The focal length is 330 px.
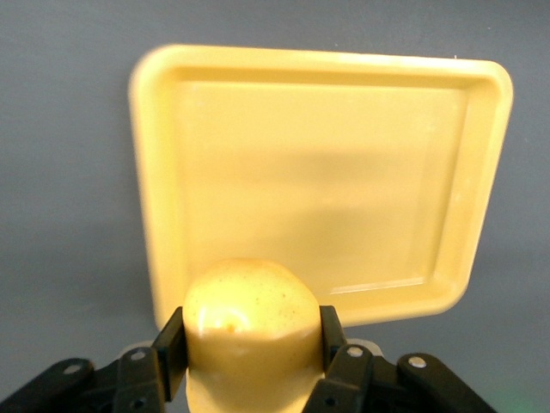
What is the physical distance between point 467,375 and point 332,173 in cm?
38.1

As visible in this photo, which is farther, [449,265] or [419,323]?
[419,323]

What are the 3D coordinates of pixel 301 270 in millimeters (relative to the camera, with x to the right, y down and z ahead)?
(25, 63, 351)

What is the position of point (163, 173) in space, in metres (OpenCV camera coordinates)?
(-0.092, -0.030, 0.270)

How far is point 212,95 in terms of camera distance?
27.6 centimetres

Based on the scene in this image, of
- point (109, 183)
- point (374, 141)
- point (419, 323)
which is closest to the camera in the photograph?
point (109, 183)

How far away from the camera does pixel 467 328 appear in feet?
1.448

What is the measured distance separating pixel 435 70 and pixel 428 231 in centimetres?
16.9

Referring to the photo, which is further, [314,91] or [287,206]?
[287,206]

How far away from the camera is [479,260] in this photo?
1.329 ft

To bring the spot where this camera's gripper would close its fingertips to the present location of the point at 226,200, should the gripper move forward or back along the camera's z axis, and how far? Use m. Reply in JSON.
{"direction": "forward", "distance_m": 0.143}

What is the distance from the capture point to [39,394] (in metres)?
0.093

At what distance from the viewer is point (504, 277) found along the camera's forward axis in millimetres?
423

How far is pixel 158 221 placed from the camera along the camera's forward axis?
27.6 centimetres

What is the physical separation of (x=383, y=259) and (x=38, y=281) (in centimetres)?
34.3

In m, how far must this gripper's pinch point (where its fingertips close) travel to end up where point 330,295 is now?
0.217

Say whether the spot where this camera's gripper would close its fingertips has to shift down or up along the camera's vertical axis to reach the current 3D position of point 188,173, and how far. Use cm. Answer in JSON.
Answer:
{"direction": "up", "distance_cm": 9.5}

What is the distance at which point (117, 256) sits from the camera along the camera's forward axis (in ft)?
1.008

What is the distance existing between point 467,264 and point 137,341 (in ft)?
1.210

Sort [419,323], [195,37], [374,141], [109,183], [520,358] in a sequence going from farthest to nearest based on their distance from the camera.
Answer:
[520,358] > [419,323] > [374,141] > [109,183] > [195,37]

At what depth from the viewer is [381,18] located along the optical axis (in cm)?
28.6

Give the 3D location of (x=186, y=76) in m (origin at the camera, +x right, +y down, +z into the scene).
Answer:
(-0.072, -0.106, 0.264)

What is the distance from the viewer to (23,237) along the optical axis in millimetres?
285

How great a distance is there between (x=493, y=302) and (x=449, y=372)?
41.3 centimetres

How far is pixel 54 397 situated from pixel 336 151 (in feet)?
0.900

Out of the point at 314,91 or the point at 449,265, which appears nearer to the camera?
the point at 314,91

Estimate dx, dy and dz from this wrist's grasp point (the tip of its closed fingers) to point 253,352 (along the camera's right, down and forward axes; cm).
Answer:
(0.1, -1.1, -4.4)
